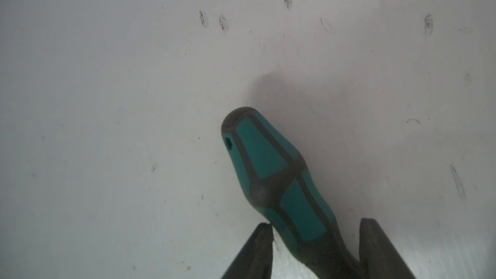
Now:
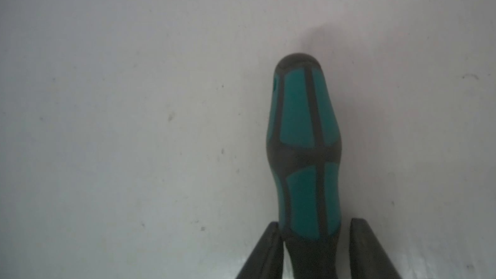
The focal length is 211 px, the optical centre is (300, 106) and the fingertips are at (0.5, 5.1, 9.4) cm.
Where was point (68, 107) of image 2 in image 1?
[58, 164]
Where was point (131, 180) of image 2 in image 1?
[120, 228]
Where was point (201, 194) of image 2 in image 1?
[185, 237]
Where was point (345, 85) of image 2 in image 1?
[310, 128]
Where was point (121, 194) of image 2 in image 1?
[111, 241]
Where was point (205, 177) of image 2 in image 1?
[188, 221]
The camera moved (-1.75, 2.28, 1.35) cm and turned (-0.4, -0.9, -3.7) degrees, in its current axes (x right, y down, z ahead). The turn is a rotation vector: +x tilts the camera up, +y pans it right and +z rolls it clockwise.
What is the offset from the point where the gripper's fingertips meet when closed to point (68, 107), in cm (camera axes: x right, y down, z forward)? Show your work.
In image 1: (58, 164)
Lens distortion: small, but non-square pixels can throw off triangulation
Depth by eye ≈ 12.9 cm
Right of the camera = (x - centre x) × depth / focal length = (68 - 300) × 12.9 / 211 = -14.2 cm
Down from the camera = (y - centre y) × depth / focal length = (107 - 106) × 12.9 / 211 = 0.1 cm
From the fingertips = (right, down, depth) - fingertips = (-14.2, 0.1, 12.9) - (0.5, 5.1, 9.4) = (-14.7, -5.0, 3.5) cm
Is that point where the fingertips would close? no
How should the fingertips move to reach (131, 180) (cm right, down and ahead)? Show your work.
In image 1: (120, 228)
Lens distortion: small, but non-square pixels can throw off triangulation
Depth by eye ≈ 11.8 cm
Right of the camera ≈ -9.5 cm
Down from the camera ≈ 3.8 cm
From the fingertips = (right, down, depth) - fingertips = (-9.5, 3.8, 11.8) - (0.5, 5.1, 9.4) = (-10.0, -1.3, 2.4) cm
Is that point where the fingertips would close? no
